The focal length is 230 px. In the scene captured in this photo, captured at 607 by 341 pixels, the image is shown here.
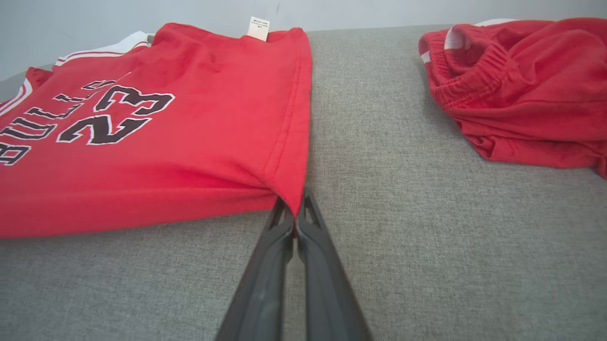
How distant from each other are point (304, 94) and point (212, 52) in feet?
0.468

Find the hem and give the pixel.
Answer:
[284, 142]

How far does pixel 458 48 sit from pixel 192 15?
1.775 ft

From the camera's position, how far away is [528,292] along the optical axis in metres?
0.108

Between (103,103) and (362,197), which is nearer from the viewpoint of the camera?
(362,197)

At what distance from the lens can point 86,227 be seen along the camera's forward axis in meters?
0.142

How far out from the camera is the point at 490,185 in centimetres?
14.0

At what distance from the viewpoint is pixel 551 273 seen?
111 millimetres

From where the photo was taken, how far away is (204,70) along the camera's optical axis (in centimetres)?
23.4

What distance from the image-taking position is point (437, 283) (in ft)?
0.380

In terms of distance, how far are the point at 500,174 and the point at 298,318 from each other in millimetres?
150

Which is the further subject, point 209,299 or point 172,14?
point 172,14

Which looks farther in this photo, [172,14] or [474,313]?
[172,14]

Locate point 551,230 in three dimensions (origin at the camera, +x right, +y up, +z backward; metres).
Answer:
(0.137, -0.023, -0.122)

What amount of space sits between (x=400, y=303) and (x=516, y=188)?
0.103m

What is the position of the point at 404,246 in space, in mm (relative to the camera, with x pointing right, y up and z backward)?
(56, -32, -127)

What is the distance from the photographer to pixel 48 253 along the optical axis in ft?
0.485

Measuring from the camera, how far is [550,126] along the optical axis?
13.0cm
